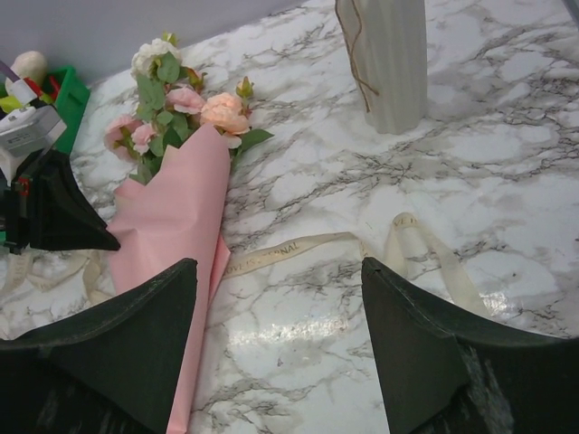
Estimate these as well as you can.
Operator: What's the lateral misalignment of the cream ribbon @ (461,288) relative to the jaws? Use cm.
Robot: right by 18.4cm
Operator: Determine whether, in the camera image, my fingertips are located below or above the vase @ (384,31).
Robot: below
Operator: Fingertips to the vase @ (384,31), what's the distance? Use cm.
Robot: about 27.5cm
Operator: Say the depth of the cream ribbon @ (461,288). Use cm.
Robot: about 36.9cm
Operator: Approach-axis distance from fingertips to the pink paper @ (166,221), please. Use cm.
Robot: about 20.3cm
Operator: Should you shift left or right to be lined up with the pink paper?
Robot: left
